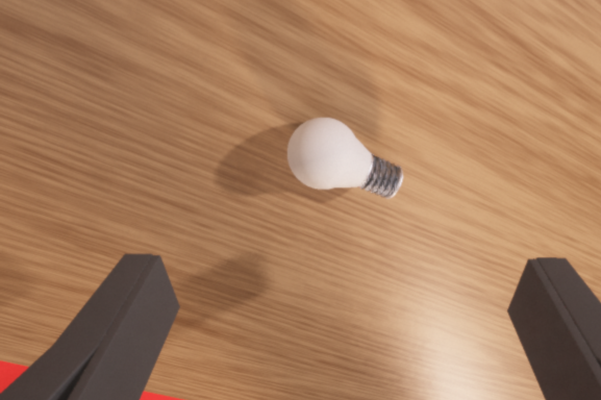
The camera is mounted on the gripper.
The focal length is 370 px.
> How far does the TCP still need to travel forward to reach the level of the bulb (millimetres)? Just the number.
28
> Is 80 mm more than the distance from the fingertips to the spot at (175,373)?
no
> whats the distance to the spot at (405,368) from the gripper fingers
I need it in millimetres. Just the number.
136
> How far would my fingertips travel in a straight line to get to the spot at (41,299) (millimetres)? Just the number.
146
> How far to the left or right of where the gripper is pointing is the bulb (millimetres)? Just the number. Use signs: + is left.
1
